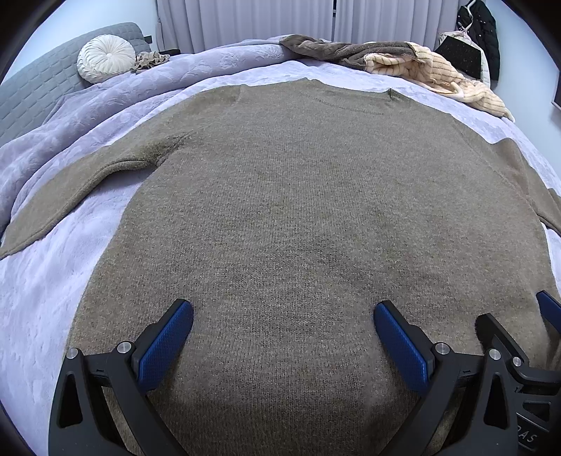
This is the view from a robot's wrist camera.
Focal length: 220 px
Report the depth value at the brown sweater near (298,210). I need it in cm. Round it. 13
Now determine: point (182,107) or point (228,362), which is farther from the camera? point (182,107)
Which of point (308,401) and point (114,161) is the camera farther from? point (114,161)
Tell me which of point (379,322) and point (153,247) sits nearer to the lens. point (379,322)
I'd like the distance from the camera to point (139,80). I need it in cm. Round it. 27
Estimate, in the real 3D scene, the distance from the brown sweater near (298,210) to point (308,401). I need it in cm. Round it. 10
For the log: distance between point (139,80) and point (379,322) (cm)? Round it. 52
